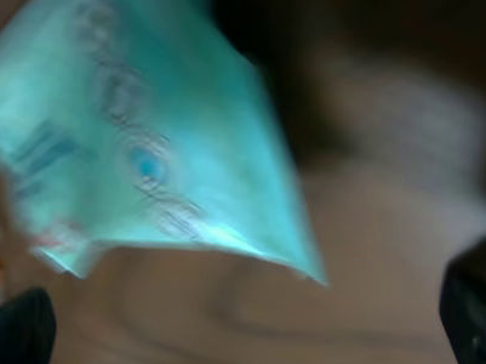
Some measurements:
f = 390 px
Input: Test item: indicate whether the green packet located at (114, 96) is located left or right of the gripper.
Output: left
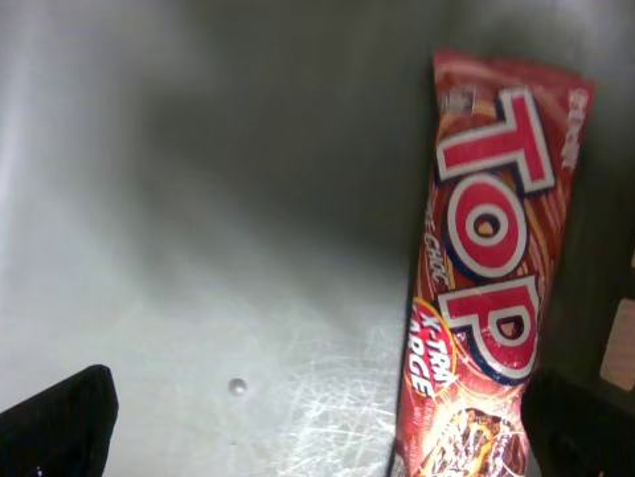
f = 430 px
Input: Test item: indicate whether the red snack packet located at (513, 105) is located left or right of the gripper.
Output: right
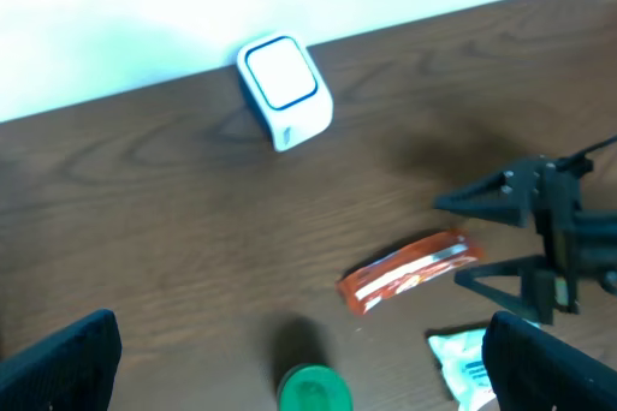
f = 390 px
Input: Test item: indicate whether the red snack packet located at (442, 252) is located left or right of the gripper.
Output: right
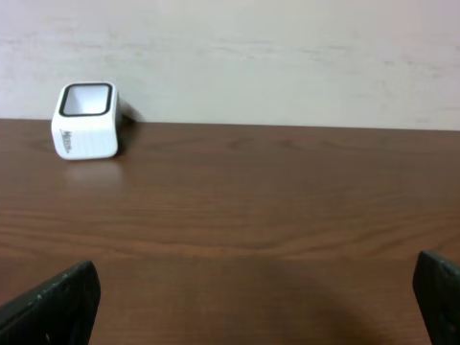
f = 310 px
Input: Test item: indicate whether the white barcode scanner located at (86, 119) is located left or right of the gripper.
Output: left
